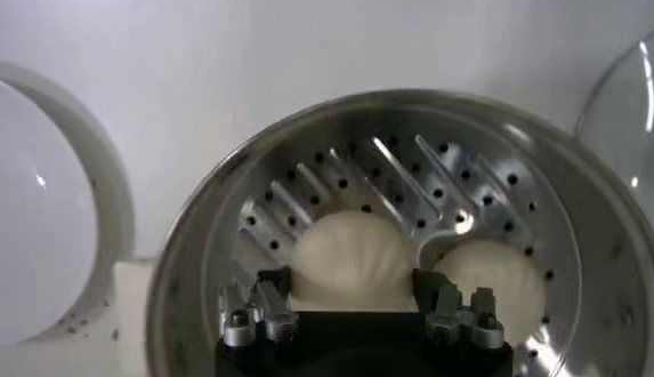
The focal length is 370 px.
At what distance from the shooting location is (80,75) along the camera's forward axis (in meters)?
0.406

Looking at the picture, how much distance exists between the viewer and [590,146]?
396mm

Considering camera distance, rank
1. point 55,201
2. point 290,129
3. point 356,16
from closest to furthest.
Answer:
point 290,129, point 356,16, point 55,201

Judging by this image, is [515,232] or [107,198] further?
[107,198]

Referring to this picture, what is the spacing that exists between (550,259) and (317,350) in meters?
0.215

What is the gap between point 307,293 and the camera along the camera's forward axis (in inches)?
8.87

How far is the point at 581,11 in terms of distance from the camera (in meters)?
0.372

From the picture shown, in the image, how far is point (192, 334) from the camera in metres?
0.268

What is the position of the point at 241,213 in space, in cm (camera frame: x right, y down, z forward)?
(-6.3, 1.8, 27.7)

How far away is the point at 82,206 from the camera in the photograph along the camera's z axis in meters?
0.415

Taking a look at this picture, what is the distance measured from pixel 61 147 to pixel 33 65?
0.317 ft

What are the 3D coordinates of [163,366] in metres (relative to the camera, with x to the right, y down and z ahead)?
(-0.100, 0.108, 0.229)

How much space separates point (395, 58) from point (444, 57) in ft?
0.167

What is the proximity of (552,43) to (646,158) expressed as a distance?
0.532 feet

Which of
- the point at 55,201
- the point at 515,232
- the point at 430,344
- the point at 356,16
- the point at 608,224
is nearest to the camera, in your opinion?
the point at 430,344

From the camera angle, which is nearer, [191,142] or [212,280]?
[212,280]

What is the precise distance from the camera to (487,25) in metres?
0.379

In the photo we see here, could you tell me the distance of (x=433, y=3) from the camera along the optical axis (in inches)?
14.83

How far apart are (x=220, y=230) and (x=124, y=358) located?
10.2 cm

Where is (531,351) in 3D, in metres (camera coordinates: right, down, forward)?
(0.160, 0.127, 0.288)

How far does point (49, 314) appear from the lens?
43.7cm

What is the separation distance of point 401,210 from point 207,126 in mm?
246

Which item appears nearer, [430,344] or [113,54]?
[430,344]
